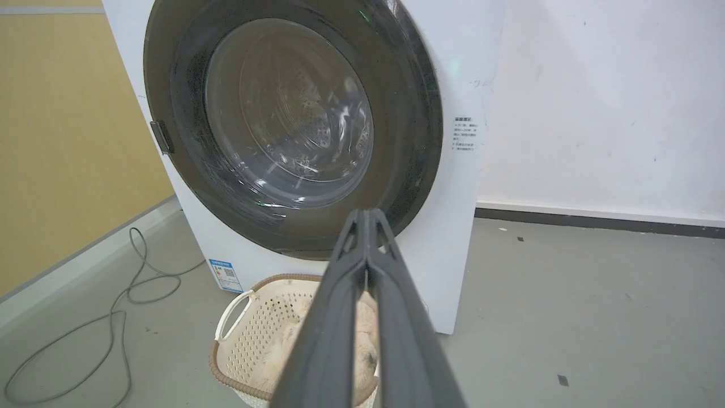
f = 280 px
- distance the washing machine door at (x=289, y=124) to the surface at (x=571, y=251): 88.3 cm
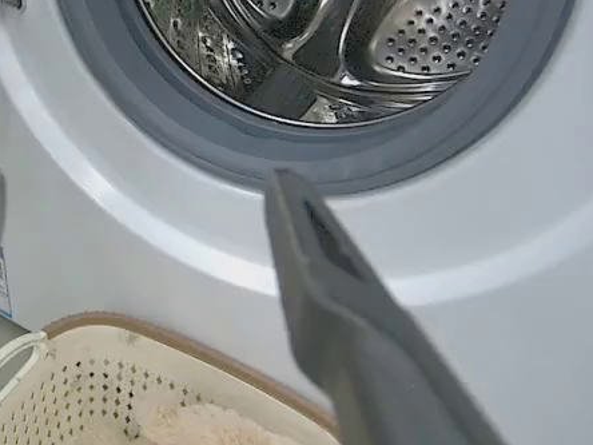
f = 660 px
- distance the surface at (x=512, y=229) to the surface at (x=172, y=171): 23.8 cm
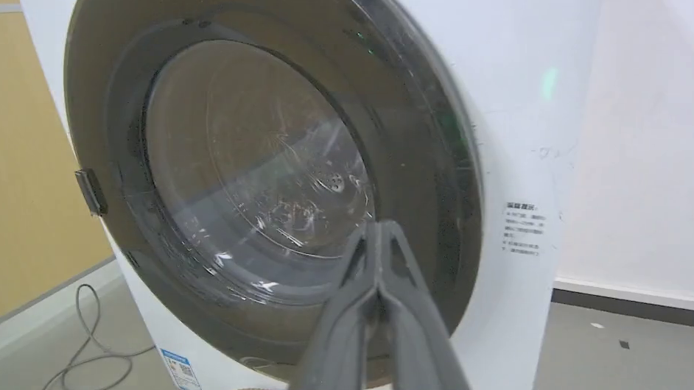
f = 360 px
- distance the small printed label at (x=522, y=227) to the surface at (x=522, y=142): 7.1 cm
